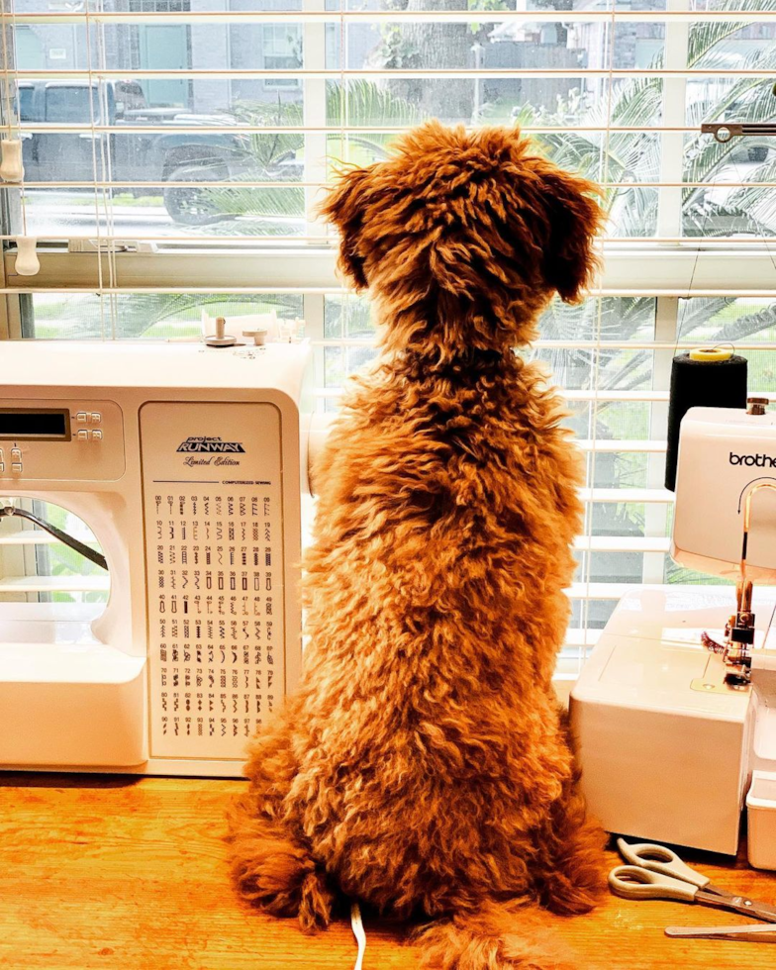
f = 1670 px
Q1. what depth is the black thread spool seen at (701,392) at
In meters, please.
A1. 1.279 m, roughly.

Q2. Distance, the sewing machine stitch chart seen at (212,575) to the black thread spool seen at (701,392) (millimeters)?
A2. Roughly 399 mm.

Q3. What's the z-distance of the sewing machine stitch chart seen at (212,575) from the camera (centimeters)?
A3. I'd estimate 119.6 cm.

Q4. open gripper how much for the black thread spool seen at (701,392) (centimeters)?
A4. About 6.2 cm.

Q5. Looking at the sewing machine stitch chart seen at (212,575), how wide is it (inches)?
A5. Around 3.7 in across.

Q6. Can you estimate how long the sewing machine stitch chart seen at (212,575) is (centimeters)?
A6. It measures roughly 25.1 cm.

